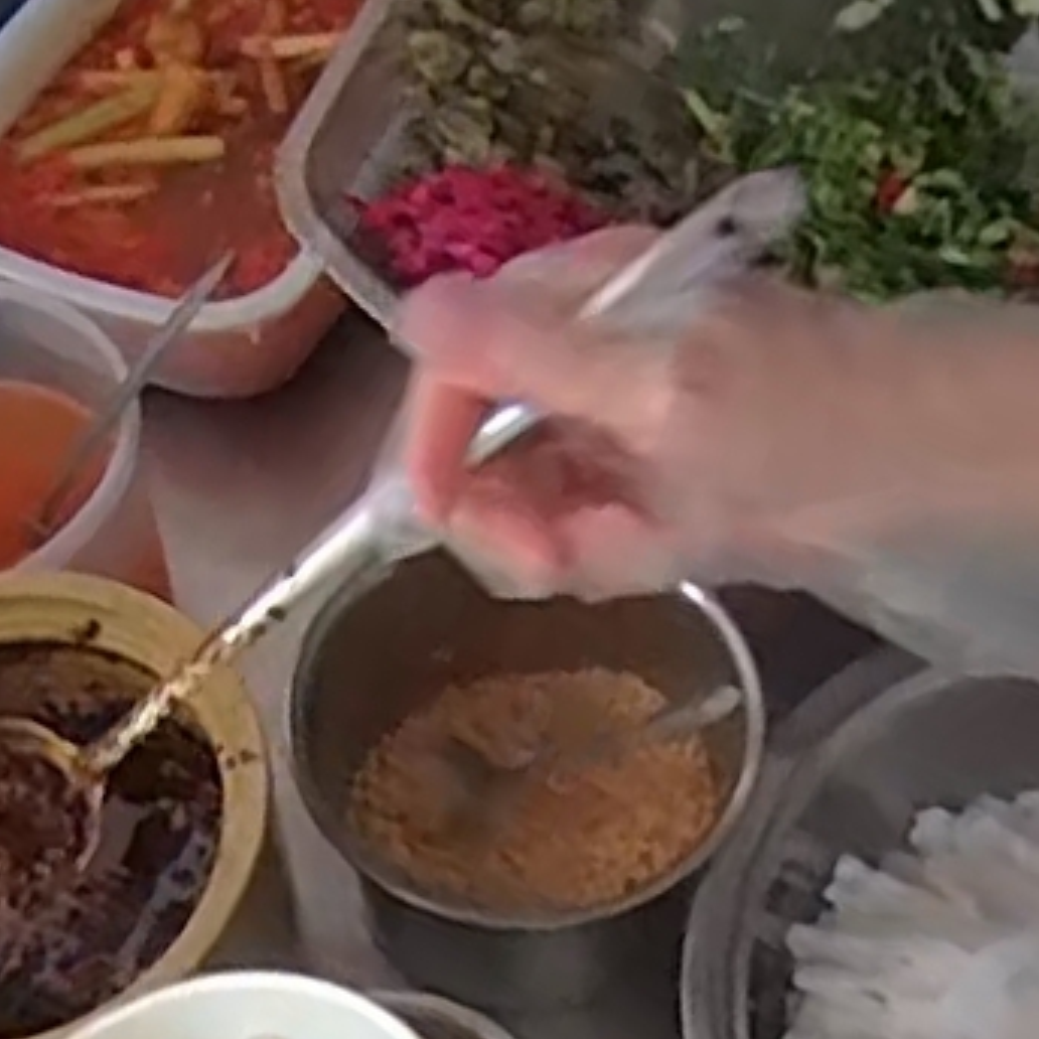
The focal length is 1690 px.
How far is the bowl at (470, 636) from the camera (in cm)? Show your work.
Opposite edges: (285, 739), (765, 739)
True size ≈ 17.0 cm
Apparent size = 765 - 285 = 480 px
Distance = focal length · true size / apparent size = 1690 · 17.0 / 480 = 59.9 cm
